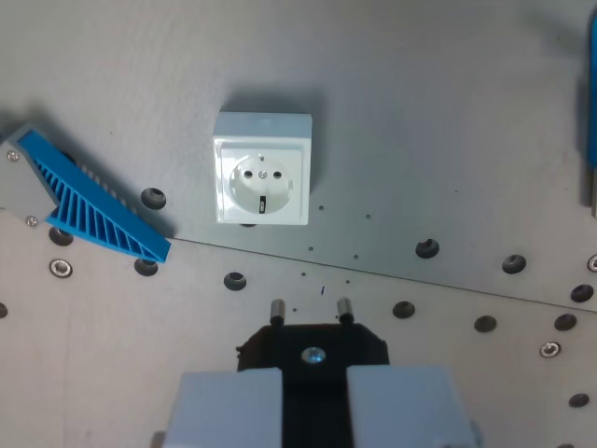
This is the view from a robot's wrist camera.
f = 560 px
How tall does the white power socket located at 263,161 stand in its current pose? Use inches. 1.9
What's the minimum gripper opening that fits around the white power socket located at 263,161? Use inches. 2.3
